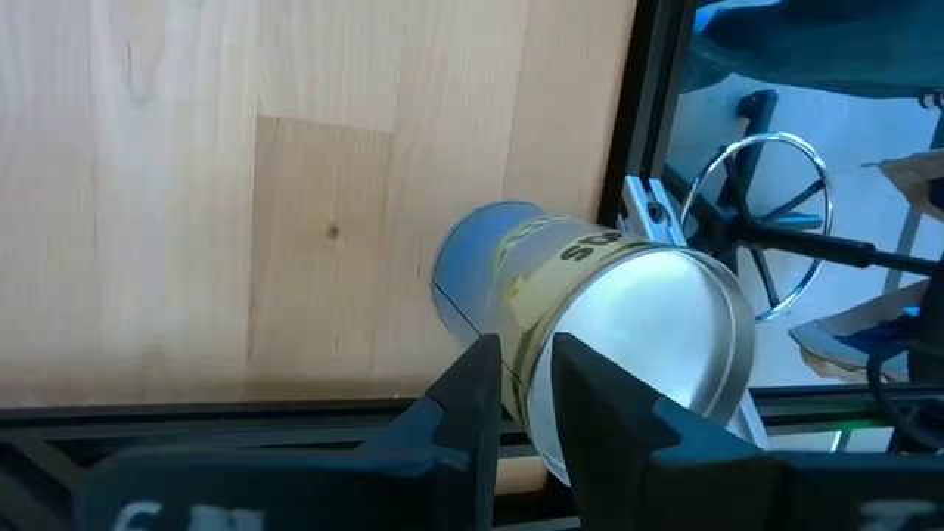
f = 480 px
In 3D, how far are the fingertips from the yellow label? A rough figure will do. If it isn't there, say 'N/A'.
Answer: About 2 cm
